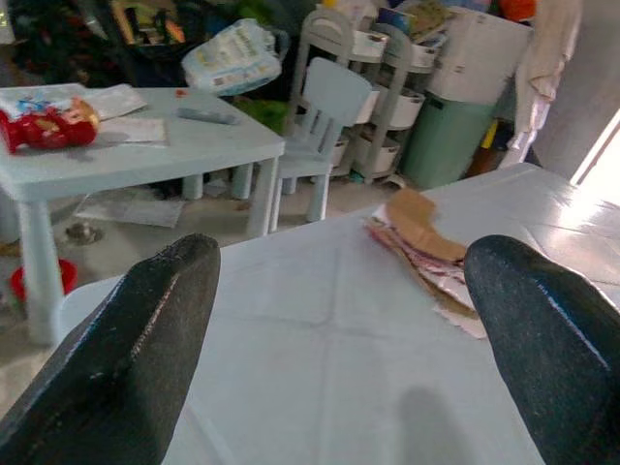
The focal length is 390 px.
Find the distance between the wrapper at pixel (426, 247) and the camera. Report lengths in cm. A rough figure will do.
33
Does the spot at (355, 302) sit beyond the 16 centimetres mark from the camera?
yep
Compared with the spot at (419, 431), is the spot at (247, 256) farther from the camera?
yep
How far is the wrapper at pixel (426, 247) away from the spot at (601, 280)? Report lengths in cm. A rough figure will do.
18
